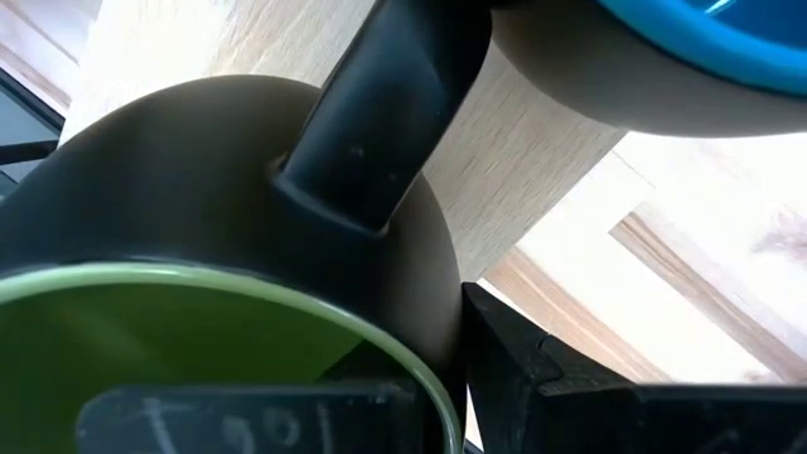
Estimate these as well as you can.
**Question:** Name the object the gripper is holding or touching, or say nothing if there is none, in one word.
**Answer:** mug

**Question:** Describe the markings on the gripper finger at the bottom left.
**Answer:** pale handwritten-looking characters

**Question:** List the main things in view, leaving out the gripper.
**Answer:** two mugs, light wooden surface, wood-look floor

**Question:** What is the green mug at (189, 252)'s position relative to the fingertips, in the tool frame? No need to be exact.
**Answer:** Left by 4 centimeters, up by 3 centimeters, back by 5 centimeters.

